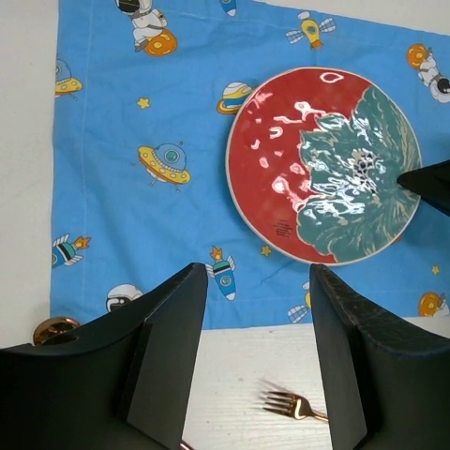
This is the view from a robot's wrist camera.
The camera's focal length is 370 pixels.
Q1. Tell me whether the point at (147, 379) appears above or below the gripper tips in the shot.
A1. below

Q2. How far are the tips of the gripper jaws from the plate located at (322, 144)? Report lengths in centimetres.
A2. 28.7 centimetres

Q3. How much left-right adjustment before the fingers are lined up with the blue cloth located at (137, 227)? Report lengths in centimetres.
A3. left 12.3 centimetres

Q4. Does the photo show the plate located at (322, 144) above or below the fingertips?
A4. above

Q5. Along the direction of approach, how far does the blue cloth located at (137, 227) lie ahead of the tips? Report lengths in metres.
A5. 0.147 metres

